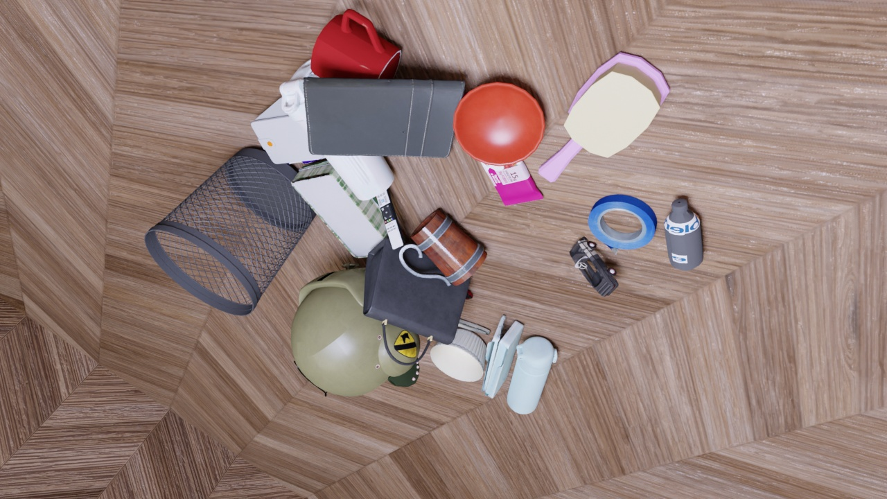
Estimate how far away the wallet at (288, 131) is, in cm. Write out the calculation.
Opposite edges: (275, 101), (318, 159)
Actual size parallel to the image plane: about 12.2 cm
Size in the image = sqrt((318 - 275)^2 + (159 - 101)^2) = 72 px
Focal length: about 640 px
Depth = focal length * actual size / size in the image = 640 * 12.2 / 72 = 108.4 cm
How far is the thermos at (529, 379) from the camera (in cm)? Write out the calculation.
Opposite edges: (544, 337), (512, 410)
Actual size parallel to the image plane: about 15.7 cm
Size in the image = sqrt((544 - 512)^2 + (410 - 337)^2) = 80 px
Depth = focal length * actual size / size in the image = 640 * 15.7 / 80 = 125.6 cm
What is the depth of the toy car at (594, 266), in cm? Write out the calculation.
Opposite edges: (575, 241), (612, 292)
Actual size parallel to the image plane: about 9.6 cm
Size in the image = sqrt((612 - 575)^2 + (292 - 241)^2) = 63 px
Depth = focal length * actual size / size in the image = 640 * 9.6 / 63 = 97.5 cm
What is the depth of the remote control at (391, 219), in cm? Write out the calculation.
Opposite edges: (381, 193), (399, 248)
Actual size parallel to the image plane: about 9.8 cm
Size in the image = sqrt((399 - 381)^2 + (248 - 193)^2) = 58 px
Depth = focal length * actual size / size in the image = 640 * 9.8 / 58 = 108.1 cm
